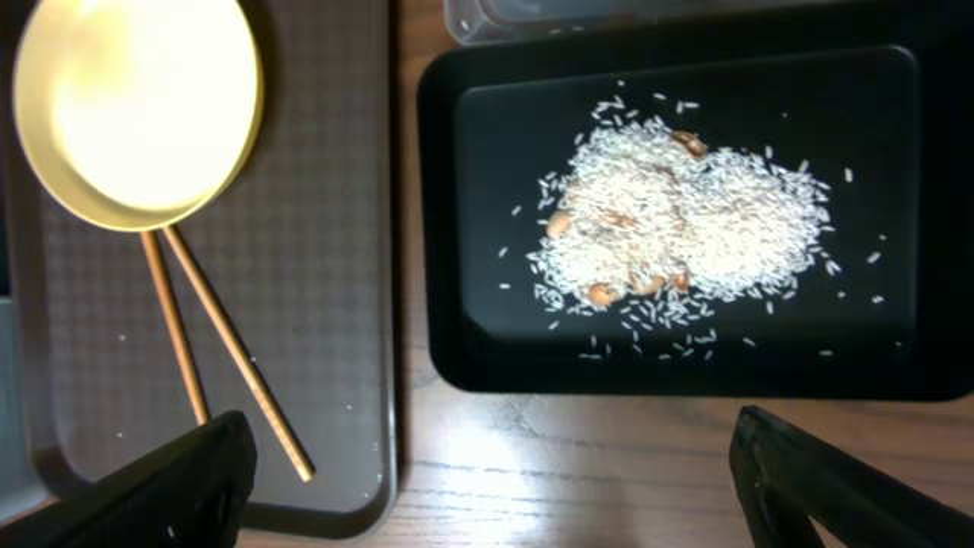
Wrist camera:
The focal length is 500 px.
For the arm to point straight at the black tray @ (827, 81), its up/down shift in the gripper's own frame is 5.5 cm up.
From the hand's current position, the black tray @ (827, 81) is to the right.
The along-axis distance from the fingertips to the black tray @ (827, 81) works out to 20.7 cm.
